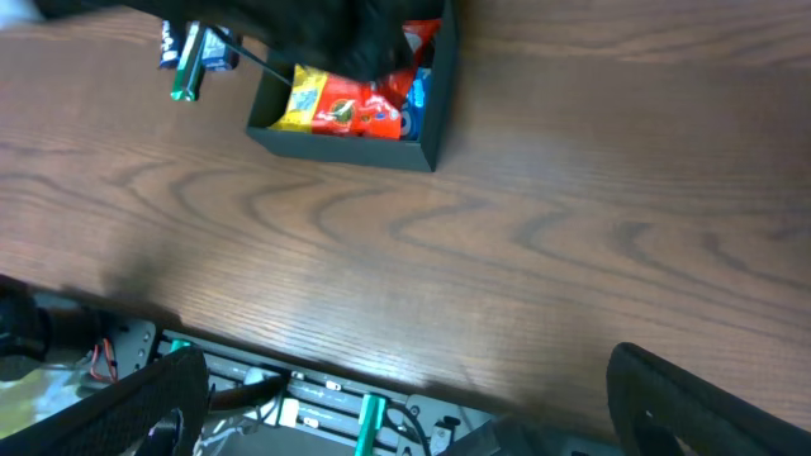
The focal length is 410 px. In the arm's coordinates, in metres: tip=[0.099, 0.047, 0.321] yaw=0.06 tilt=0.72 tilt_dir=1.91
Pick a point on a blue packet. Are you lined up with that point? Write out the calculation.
Blue packet: pixel (412, 112)
Where the gripper would land if lowered straight down: (480, 346)
Offset right in the picture: about -0.060 m
Offset up in the picture: about 0.239 m
Picture right, in the arm's axes = (cos(yaw), sin(yaw)) = (cos(0.06), sin(0.06)) = (0.998, 0.060)
Picture up, in the arm's axes = (-sin(yaw), cos(yaw)) = (-0.060, 0.998)
Move = offset right * picture right + offset up * picture up = -0.060 * (0.998, 0.060) + 0.239 * (-0.060, 0.998) = (-0.074, 0.235) m
New position = tip + move = (0.099, 0.047) + (-0.074, 0.235) = (0.025, 0.282) m
Length of the move = sqrt((-0.074)^2 + 0.235^2) = 0.246 m
Lined up (within 0.02 m)? 0.246 >= 0.02, so no
